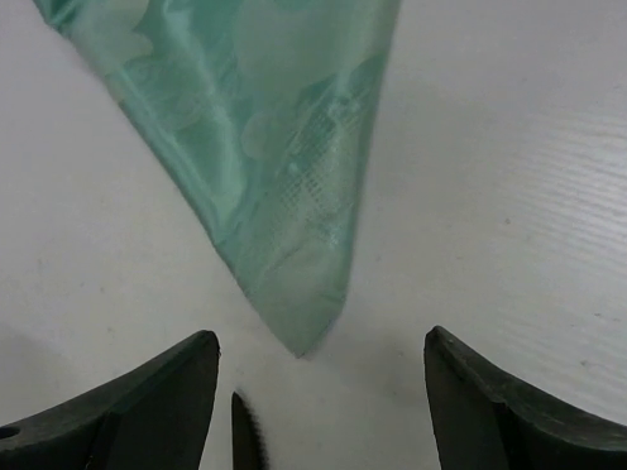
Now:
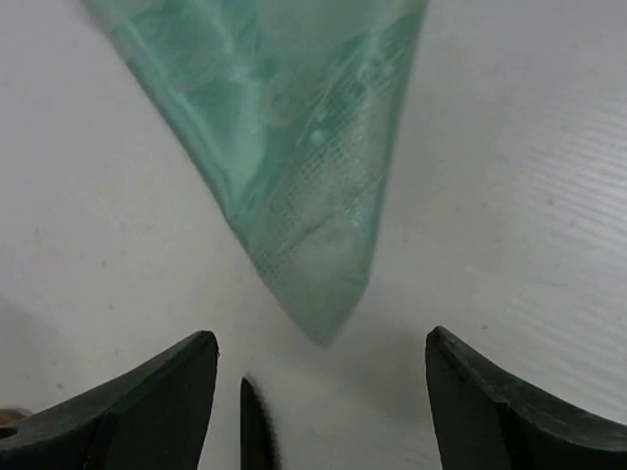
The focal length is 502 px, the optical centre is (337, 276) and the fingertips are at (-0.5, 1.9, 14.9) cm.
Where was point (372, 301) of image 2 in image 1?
[350, 317]
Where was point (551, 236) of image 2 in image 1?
[509, 253]
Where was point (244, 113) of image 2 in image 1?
[227, 149]
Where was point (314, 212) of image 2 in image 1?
[292, 237]
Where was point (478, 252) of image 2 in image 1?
[444, 268]
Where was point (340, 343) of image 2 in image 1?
[322, 356]
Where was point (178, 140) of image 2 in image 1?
[169, 175]
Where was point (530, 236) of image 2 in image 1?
[490, 253]
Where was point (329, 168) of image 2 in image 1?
[305, 196]
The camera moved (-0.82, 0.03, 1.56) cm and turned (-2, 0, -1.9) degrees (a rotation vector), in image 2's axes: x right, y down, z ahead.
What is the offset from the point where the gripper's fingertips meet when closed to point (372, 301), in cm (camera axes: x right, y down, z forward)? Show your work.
Same point in image 1: (350, 317)
Lens distortion: small
With the camera's turn undone = (350, 317) rotated by (2, 0, 1.9) degrees = (349, 300)
Disparity in x = 349 − 372 = -23 px
Pixels from centre = 349 − 337 = 12 px
Depth = (focal length × move right − pixels from centre × move ahead) / disparity = (502 × (-0.82) − 12 × 1.56) / (-23) = (-411.64 − 18.72) / (-23) = -430.36 / (-23) = 18.7 cm
Right of the camera = (x − centre x) × depth / focal length = (372 − 337) × 18.7 / 502 = 1.3 cm
Down from the camera = (y − centre y) × depth / focal length = (301 − 276) × 18.7 / 502 = 0.9 cm
Offset = (right, down, depth) − fingertips = (1.3, 0.9, 18.7) − (-0.5, 1.9, 14.9) = (1.8, -1.0, 3.8) cm
Between the fingers? no
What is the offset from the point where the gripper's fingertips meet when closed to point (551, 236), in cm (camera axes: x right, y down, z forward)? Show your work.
Same point in image 1: (509, 253)
Lens distortion: small
With the camera's turn undone = (509, 253) rotated by (2, 0, 1.9) degrees = (510, 241)
Disparity in x = 510 − 551 = -41 px
Pixels from centre = 510 − 337 = 173 px
Depth = (focal length × move right − pixels from centre × move ahead) / disparity = (502 × (-0.82) − 173 × 1.56) / (-41) = (-411.64 − 269.88) / (-41) = -681.52 / (-41) = 16.6 cm
Right of the camera = (x − centre x) × depth / focal length = (551 − 337) × 16.6 / 502 = 7.1 cm
Down from the camera = (y − centre y) × depth / focal length = (236 − 276) × 16.6 / 502 = -1.3 cm
Offset = (right, down, depth) − fingertips = (7.1, -1.3, 16.6) − (-0.5, 1.9, 14.9) = (7.6, -3.2, 1.7) cm
Between the fingers? no
